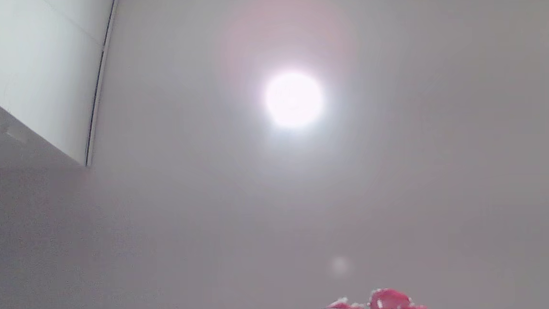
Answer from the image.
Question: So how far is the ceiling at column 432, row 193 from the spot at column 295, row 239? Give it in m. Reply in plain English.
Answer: 0.230 m

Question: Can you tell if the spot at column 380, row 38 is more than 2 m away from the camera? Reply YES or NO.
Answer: NO.

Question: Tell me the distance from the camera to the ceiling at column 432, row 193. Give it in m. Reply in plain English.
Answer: About 0.912 m.

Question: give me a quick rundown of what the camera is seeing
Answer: The camera seems to be pointed up at a plain grey ceiling with one bright light on it. A pale cabinet-like structure comes in at the upper left, and something red and shiny just pokes in at the bottom. The picture is hazy, with glare around the light.

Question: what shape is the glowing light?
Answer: round

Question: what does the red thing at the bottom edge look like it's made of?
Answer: Hard to say for sure since only a bit of it shows, but it looks like shiny plastic or something similarly glossy.

